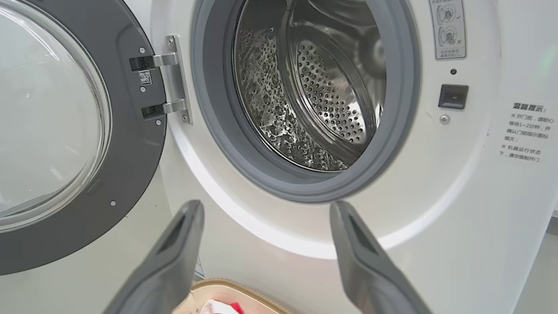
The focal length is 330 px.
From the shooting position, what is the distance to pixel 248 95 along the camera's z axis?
48.6 centimetres

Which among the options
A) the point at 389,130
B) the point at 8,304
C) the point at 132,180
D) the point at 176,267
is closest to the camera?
the point at 176,267

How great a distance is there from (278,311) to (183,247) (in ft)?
1.42

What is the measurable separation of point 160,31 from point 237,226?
12.38 inches

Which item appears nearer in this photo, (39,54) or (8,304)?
(39,54)

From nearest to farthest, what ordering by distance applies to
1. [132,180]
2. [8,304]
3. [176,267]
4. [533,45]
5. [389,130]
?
[176,267]
[533,45]
[389,130]
[132,180]
[8,304]

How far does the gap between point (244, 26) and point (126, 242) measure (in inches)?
25.88

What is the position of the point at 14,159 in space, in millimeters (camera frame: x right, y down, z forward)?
(-320, 2, 365)

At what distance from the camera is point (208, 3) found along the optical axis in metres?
0.40

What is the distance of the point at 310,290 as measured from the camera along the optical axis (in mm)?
472

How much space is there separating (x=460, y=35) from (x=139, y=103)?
0.39 metres

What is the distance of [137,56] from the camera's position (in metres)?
0.43

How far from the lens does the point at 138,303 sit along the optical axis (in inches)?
2.62

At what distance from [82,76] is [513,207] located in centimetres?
46.8

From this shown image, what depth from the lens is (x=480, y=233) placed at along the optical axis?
302 mm

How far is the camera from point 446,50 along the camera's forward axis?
284 mm

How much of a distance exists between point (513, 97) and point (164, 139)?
43.5cm

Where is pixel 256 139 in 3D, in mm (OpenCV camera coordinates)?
(-36, -26, 501)

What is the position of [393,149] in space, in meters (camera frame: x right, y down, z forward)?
(0.114, -0.007, 0.338)

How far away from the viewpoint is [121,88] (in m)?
0.42

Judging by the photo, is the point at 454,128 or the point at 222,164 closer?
the point at 454,128

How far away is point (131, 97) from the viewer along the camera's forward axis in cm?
43.9

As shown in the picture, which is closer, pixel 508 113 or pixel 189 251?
pixel 189 251
